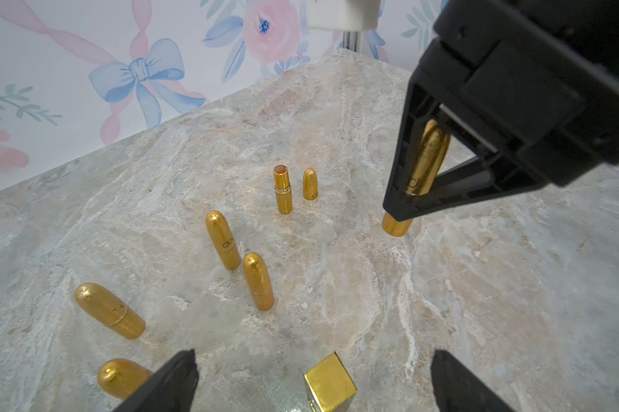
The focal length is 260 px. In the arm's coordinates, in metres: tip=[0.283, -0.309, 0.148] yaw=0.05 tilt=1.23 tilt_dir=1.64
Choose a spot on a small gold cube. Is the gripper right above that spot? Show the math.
Small gold cube: at (331, 389)
Spot straight below the gripper: (319, 400)
Offset right in the image ≈ 0.006 m
Offset up in the image ≈ 0.005 m
Image right, in the arm's axes = (cos(yaw), sin(yaw)) = (cos(0.05), sin(0.05)) = (0.999, 0.050)
Image up, in the arm's axes = (-sin(yaw), cos(yaw)) = (-0.050, 0.999)
Move = offset right * image right + offset up * image up = 0.006 * (0.999, 0.050) + 0.005 * (-0.050, 0.999) = (0.006, 0.005) m
New position = tip + move = (0.283, -0.309) + (0.006, 0.005) = (0.289, -0.304) m
Distance to move = sqrt(0.006^2 + 0.005^2) = 0.008 m
Lined up (within 0.02 m)? 0.008 < 0.02, so yes
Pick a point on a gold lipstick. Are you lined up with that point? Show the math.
Gold lipstick: at (218, 229)
Spot straight below the gripper: (319, 400)
Offset right in the image ≈ -0.090 m
Offset up in the image ≈ 0.125 m
Image right, in the arm's axes = (cos(yaw), sin(yaw)) = (cos(0.05), sin(0.05)) = (0.999, 0.050)
Image up, in the arm's axes = (-sin(yaw), cos(yaw)) = (-0.050, 0.999)
Move = offset right * image right + offset up * image up = -0.090 * (0.999, 0.050) + 0.125 * (-0.050, 0.999) = (-0.096, 0.120) m
New position = tip + move = (0.283, -0.309) + (-0.096, 0.120) = (0.187, -0.189) m
Distance to move = sqrt((-0.096)^2 + 0.120^2) = 0.154 m
Lined up (within 0.02 m)? 0.154 >= 0.02, so no
